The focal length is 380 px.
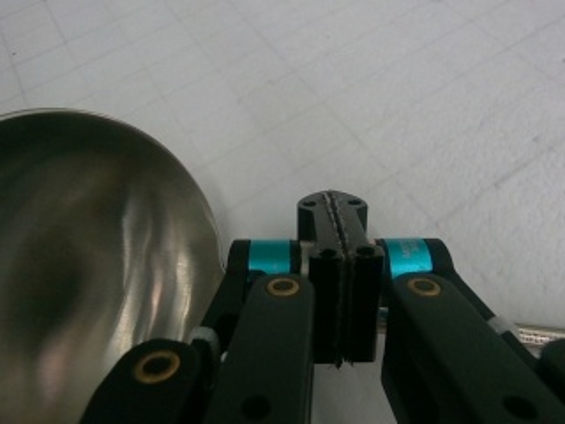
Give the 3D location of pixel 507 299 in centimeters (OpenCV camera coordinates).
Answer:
(6.0, 2.3, 10.0)

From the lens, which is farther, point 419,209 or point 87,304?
point 419,209

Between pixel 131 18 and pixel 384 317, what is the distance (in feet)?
0.566

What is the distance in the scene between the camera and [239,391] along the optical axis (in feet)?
0.158

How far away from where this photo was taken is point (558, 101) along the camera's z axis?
127 millimetres

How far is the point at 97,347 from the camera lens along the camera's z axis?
0.092 m

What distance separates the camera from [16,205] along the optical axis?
0.092 m

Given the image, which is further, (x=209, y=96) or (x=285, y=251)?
(x=209, y=96)

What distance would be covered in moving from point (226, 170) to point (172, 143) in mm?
25

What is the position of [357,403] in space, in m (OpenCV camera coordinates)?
(0.019, 0.048, 0.096)

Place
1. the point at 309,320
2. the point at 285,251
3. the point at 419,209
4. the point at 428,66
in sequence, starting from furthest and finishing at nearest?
the point at 428,66
the point at 419,209
the point at 285,251
the point at 309,320

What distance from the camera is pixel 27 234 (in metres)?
0.094

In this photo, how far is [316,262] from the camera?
0.075 m

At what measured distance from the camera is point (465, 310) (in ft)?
0.204

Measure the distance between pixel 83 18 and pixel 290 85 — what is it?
0.362ft

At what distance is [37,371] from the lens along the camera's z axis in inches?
3.45

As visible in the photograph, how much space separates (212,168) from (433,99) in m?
0.081
